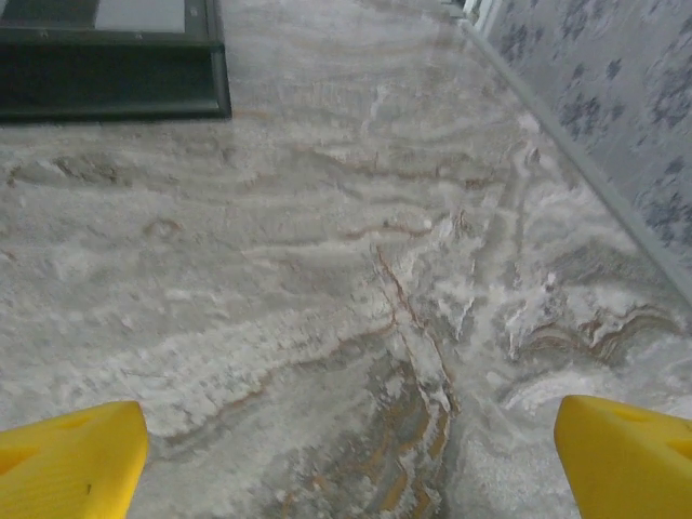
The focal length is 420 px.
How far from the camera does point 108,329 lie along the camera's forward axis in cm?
15.5

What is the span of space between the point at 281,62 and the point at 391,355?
211 mm

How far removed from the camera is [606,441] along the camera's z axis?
77 mm

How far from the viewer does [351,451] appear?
0.142m

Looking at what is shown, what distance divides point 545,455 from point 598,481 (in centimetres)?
7.9

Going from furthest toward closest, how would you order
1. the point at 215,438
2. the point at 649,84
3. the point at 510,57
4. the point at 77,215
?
the point at 510,57, the point at 649,84, the point at 77,215, the point at 215,438

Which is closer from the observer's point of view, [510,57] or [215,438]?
[215,438]

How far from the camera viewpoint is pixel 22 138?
8.10 inches

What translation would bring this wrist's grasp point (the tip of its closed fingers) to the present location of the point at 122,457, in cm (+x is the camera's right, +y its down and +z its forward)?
(-4.7, 0.5, -0.9)

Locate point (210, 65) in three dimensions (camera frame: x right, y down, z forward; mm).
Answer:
(-70, -99, 213)

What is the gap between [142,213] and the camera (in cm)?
18.9

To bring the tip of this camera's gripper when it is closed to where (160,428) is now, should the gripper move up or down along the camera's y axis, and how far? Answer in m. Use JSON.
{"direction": "down", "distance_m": 0.020}

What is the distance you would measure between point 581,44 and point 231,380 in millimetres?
364

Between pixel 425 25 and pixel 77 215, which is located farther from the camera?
pixel 425 25

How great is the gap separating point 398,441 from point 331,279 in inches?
2.76

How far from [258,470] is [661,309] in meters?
0.192

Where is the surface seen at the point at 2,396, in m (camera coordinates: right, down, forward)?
(-0.113, 0.045, 0.137)

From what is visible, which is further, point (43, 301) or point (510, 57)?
point (510, 57)

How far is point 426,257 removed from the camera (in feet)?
0.644

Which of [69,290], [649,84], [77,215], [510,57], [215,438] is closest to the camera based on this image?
[215,438]

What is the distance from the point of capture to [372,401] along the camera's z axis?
15.3 cm

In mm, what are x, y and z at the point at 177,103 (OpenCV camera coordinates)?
(-90, -84, 224)

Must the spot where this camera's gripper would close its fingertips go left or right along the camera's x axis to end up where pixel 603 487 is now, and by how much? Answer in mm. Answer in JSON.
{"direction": "right", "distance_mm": 47}

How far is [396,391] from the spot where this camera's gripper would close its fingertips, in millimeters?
67

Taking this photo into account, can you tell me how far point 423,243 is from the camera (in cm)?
20.1

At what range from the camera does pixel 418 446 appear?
0.479ft

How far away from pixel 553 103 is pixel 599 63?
53 mm
